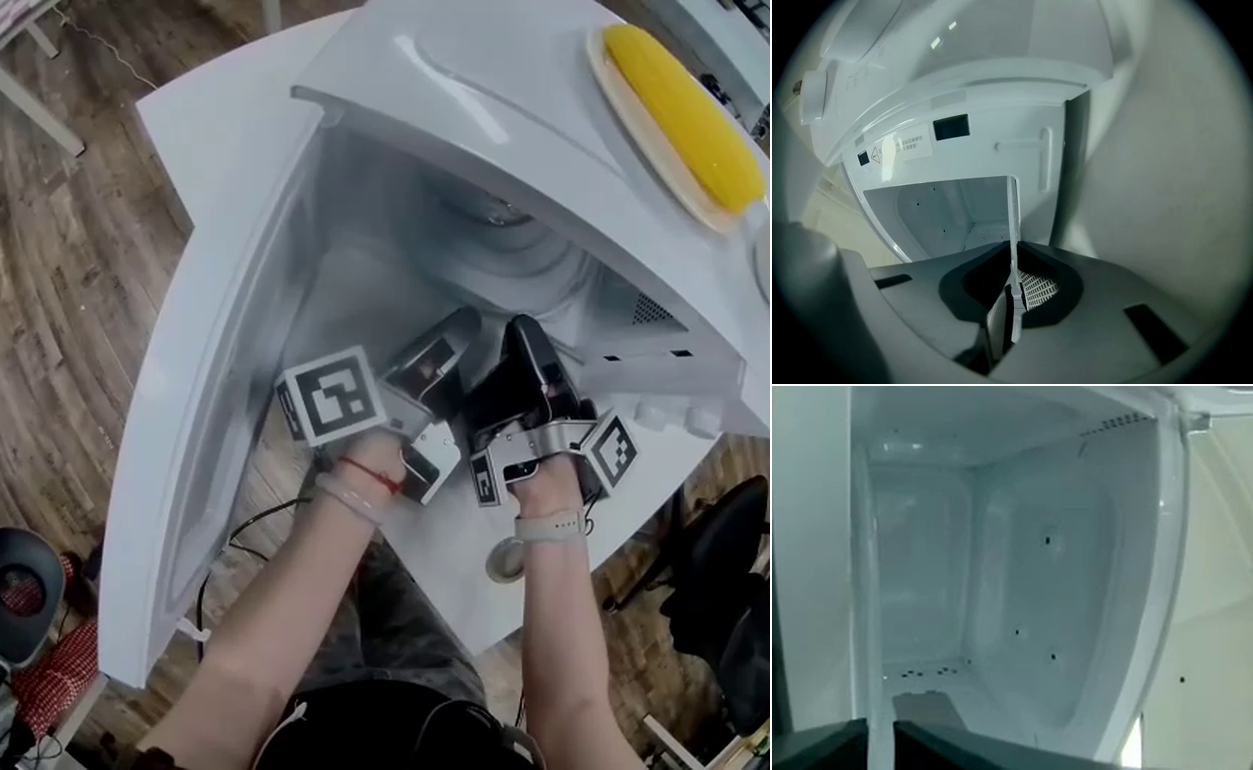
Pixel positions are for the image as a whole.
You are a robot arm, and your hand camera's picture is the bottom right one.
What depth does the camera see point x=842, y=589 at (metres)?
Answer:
It's about 0.081 metres away.
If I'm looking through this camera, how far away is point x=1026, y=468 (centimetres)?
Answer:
It's 28.7 centimetres away.
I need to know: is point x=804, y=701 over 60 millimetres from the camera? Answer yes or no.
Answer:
Yes
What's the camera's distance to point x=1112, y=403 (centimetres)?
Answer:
I'd say 15.1 centimetres.
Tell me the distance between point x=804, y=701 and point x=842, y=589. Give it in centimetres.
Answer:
Roughly 4.9 centimetres in a straight line.
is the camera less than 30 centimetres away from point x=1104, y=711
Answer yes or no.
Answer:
Yes
